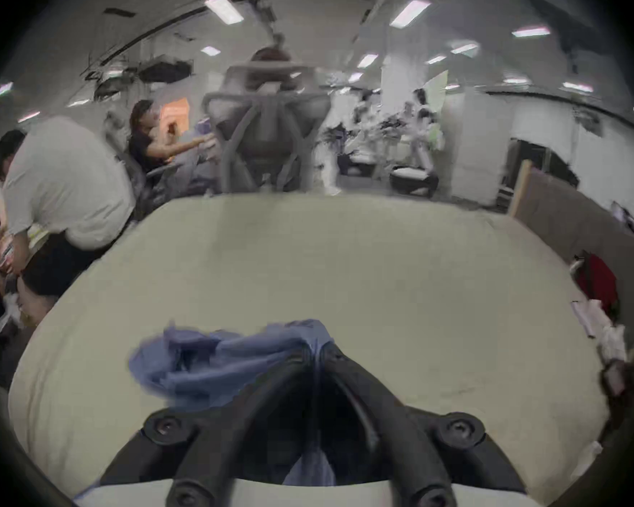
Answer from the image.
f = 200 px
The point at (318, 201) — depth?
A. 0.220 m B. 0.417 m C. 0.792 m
C.
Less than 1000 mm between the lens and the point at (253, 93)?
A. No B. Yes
B.
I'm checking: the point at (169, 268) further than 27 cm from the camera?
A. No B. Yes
B.
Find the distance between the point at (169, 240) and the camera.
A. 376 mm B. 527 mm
B.
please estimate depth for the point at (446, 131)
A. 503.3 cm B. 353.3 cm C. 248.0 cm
C.
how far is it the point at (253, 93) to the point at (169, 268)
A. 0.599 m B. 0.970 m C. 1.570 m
A.
